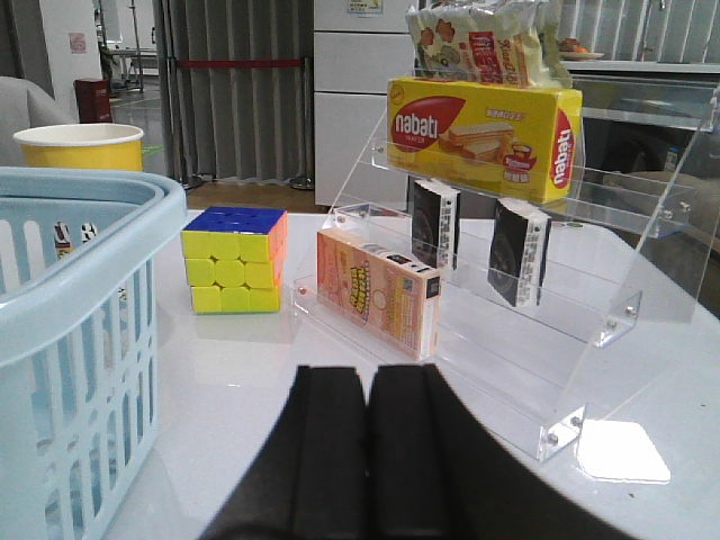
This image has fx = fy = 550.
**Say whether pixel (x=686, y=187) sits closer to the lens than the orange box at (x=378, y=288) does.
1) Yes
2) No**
1) Yes

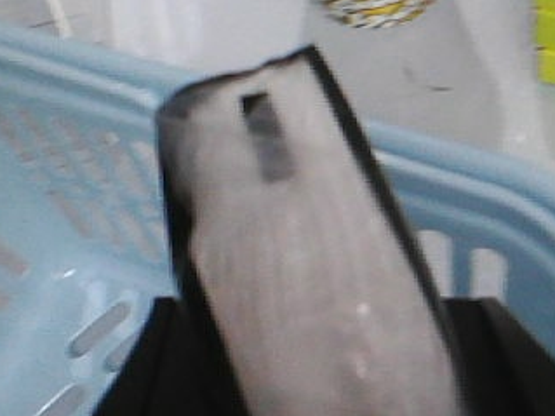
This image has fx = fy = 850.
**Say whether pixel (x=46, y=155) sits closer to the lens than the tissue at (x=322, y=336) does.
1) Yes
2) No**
2) No

